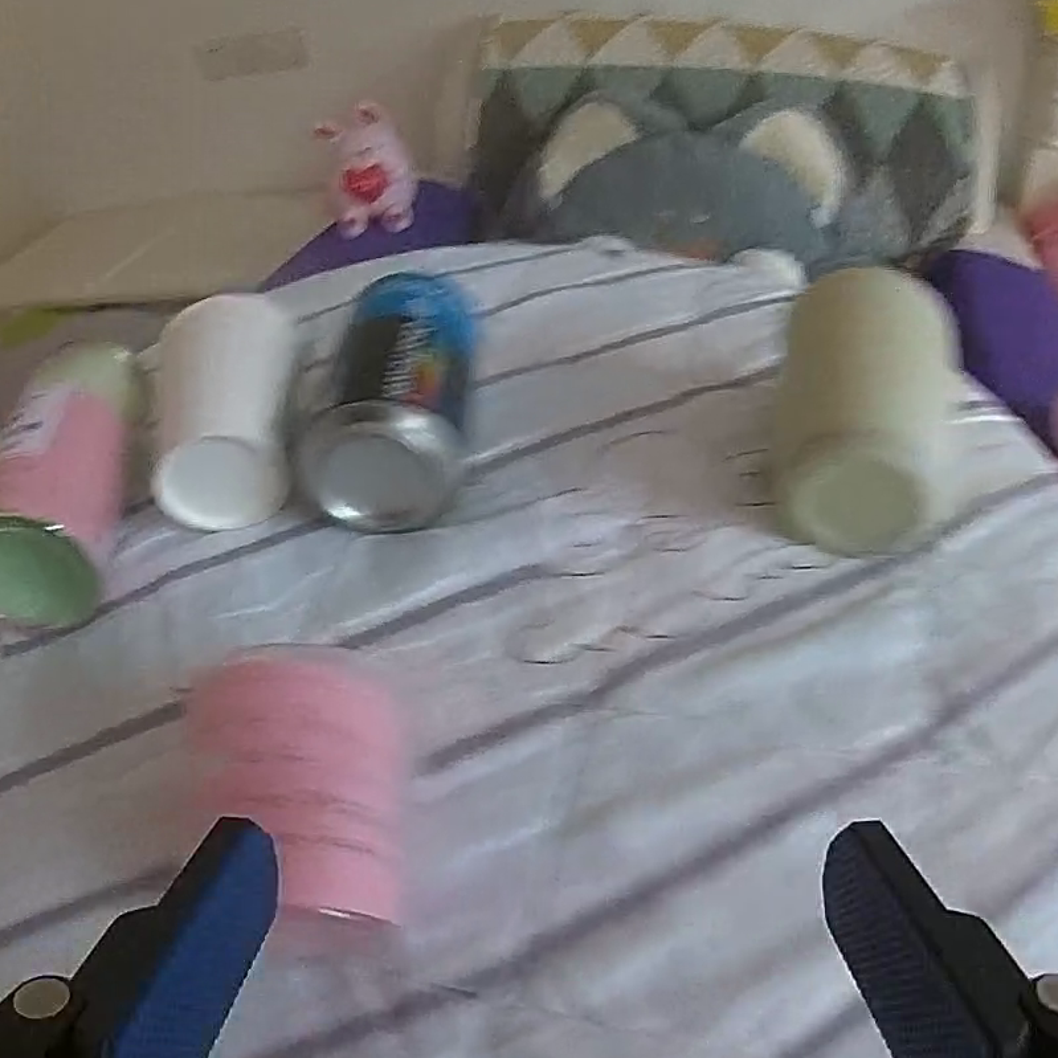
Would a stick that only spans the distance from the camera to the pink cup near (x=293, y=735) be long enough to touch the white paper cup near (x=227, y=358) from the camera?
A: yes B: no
B: no
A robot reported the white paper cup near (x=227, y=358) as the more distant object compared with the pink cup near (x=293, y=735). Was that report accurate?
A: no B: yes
B: yes
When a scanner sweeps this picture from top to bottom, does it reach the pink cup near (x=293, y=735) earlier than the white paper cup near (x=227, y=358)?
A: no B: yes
A: no
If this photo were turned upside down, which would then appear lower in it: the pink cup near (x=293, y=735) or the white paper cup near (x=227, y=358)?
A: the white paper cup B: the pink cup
A: the white paper cup
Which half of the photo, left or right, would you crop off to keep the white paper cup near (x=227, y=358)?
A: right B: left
A: right
